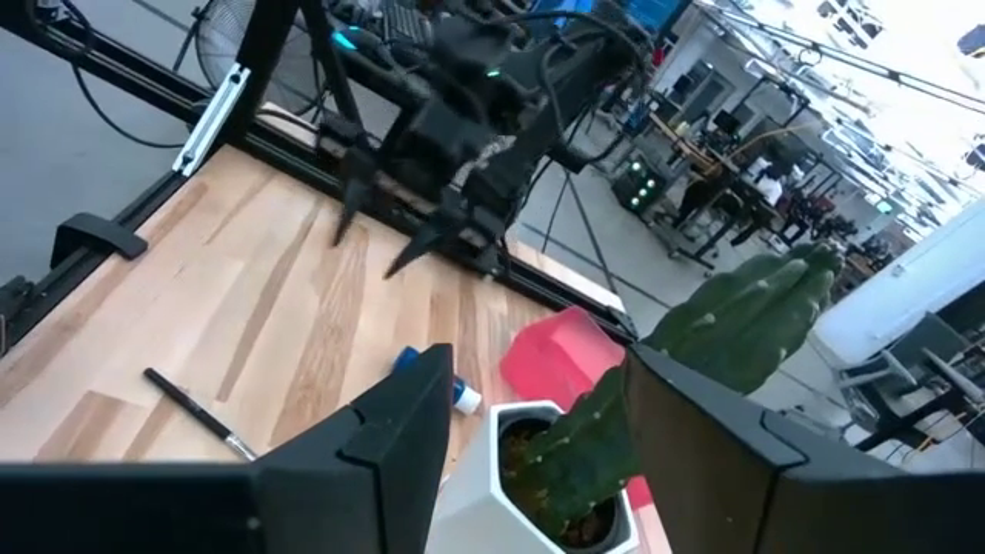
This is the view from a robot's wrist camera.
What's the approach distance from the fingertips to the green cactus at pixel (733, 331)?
The green cactus at pixel (733, 331) is 159 millimetres ahead.
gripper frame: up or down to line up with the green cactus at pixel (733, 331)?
To aim directly at the green cactus at pixel (733, 331), the end effector must shift, in its own frame, down.
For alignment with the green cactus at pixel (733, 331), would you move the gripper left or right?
The green cactus at pixel (733, 331)? right.
